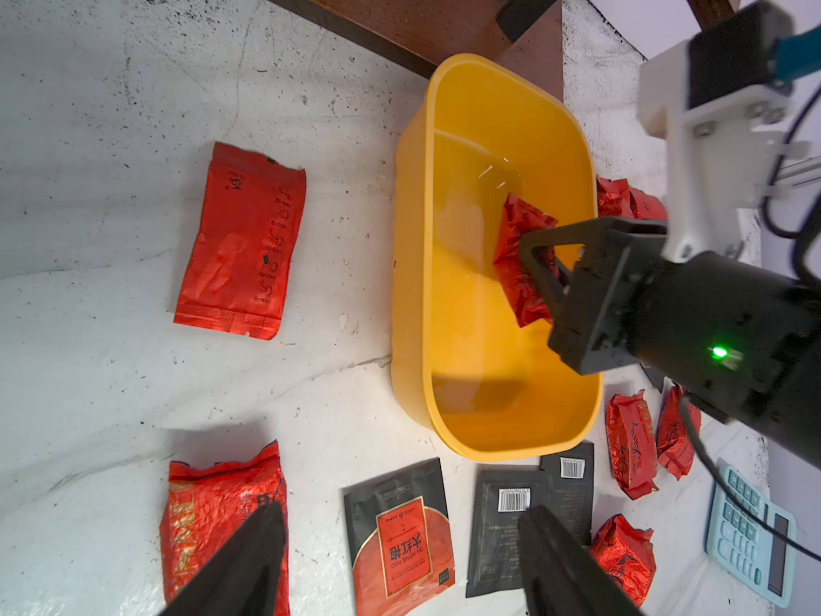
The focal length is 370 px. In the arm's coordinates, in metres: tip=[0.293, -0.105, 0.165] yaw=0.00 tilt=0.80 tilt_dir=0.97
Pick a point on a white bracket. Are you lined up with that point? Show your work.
White bracket: at (705, 122)
Spot straight below the gripper: (283, 445)
Offset right in the picture ≈ 0.123 m
Offset up in the picture ≈ 0.133 m
Picture right, in the arm's axes = (cos(yaw), sin(yaw)) = (cos(0.00), sin(0.00)) = (1.000, 0.000)
Picture up, in the arm's axes = (-sin(yaw), cos(yaw)) = (0.000, 1.000)
Move = offset right × picture right + offset up × picture up = 0.123 × (1.000, 0.000) + 0.133 × (0.000, 1.000) = (0.123, 0.133) m
New position = tip + move = (0.293, -0.105) + (0.123, 0.133) = (0.416, 0.028) m
Length of the move = √(0.123² + 0.133²) = 0.181 m
Lined up (within 0.02 m)? 0.181 ≥ 0.02, so no
